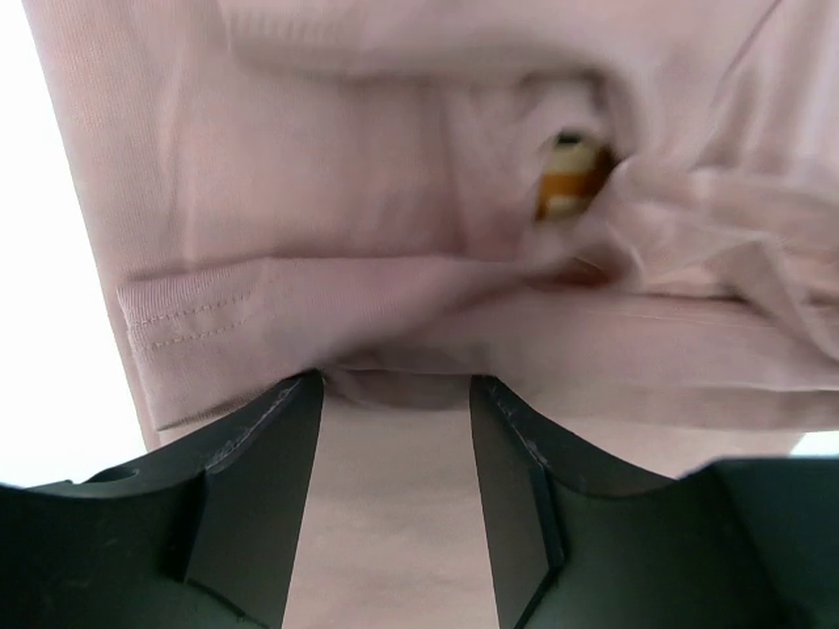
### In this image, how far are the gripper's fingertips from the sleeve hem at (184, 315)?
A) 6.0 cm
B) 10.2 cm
A

